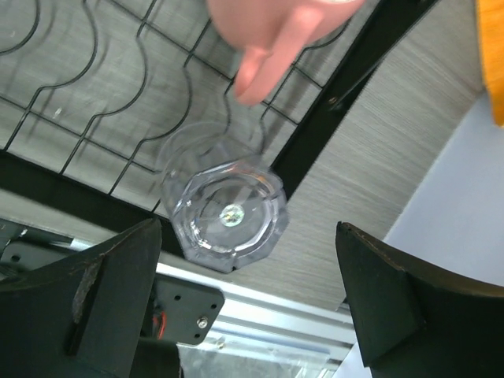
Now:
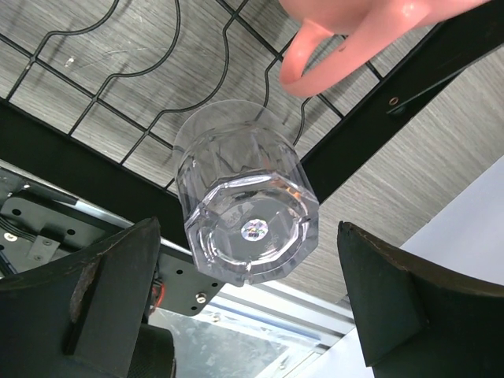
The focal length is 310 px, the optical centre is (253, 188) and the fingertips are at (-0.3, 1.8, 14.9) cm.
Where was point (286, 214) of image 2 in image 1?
[255, 197]
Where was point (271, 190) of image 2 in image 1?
[238, 175]
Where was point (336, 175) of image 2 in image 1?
[299, 171]
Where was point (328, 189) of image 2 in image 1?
[293, 185]
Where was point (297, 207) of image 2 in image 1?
[263, 189]
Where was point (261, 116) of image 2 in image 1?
[226, 132]
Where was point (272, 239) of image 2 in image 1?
[248, 223]
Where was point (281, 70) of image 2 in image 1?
[234, 89]
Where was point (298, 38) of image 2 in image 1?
[244, 63]
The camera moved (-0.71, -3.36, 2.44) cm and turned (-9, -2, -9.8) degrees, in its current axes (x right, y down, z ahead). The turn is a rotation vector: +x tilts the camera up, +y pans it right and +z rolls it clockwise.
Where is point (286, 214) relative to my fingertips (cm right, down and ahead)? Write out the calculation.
In image 1: (255, 197)
Lens distortion: small
Corrected for the turn = (255, 197) rotated by (9, 2, 9.8) degrees = (268, 149)
Parallax in y = 149 - 214 = -65 px
Pixels from centre = 149 - 188 = -39 px
Depth = (focal length * move down - pixels from centre * move ahead) / parallax = (310 * (-3.36) - (-39) * 2.44) / (-65) = (-1041.6 - (-95.16)) / (-65) = -946.44 / (-65) = 14.6 cm
Right of the camera = (x - centre x) * depth / focal length = (286 - 253) * 14.6 / 310 = 1.6 cm
Down from the camera = (y - centre y) * depth / focal length = (214 - 188) * 14.6 / 310 = 1.2 cm
From the fingertips = (right, down, depth) - fingertips = (1.6, 1.2, 14.6) - (-0.3, 1.8, 14.9) = (1.9, -0.6, -0.3) cm
Between the fingers? yes
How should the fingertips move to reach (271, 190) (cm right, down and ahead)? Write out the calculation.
In image 1: (238, 175)
Lens distortion: small
Corrected for the turn = (238, 175) rotated by (9, 2, 9.8) degrees = (255, 124)
Parallax in y = 124 - 190 = -66 px
Pixels from centre = 124 - 188 = -64 px
Depth = (focal length * move down - pixels from centre * move ahead) / parallax = (310 * (-3.36) - (-64) * 2.44) / (-66) = (-1041.6 - (-156.16)) / (-66) = -885.44 / (-66) = 13.4 cm
Right of the camera = (x - centre x) * depth / focal length = (271 - 253) * 13.4 / 310 = 0.8 cm
Down from the camera = (y - centre y) * depth / focal length = (190 - 188) * 13.4 / 310 = 0.1 cm
From the fingertips = (right, down, depth) - fingertips = (0.8, 0.1, 13.4) - (-0.3, 1.8, 14.9) = (1.1, -1.7, -1.5) cm
Between the fingers? no
